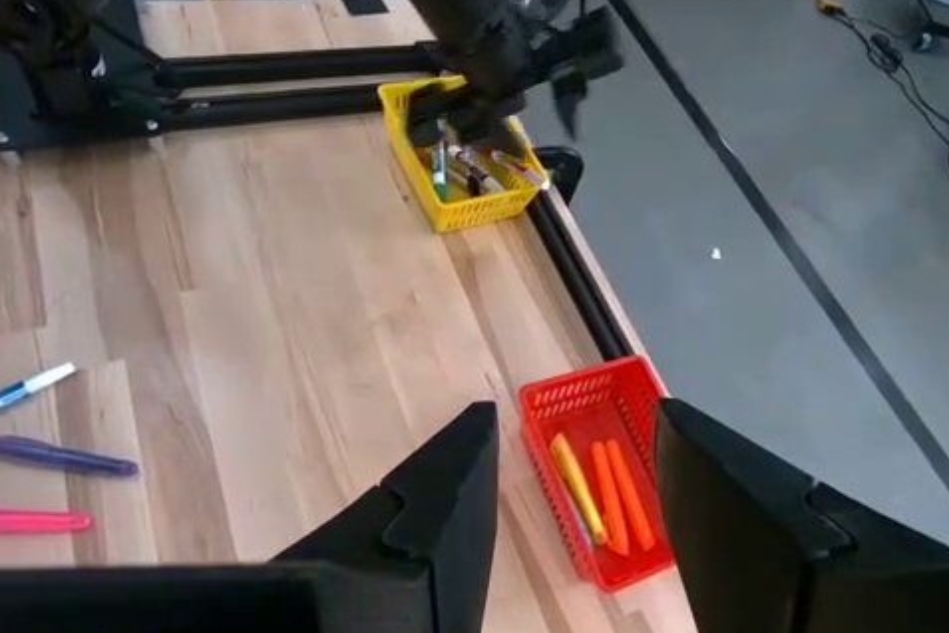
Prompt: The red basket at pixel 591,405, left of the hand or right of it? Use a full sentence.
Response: With respect to the fingers, the red basket at pixel 591,405 is located on the right.

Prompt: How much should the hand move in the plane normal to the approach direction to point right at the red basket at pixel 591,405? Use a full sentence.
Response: To center the red basket at pixel 591,405 on the tool axis, the gripper moves 0.048 m to the right and 0.203 m down.

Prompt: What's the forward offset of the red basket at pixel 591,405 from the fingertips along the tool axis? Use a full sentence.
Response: Only counting the approach direction, the red basket at pixel 591,405 is forward of the fingertip plane by 0.379 m.

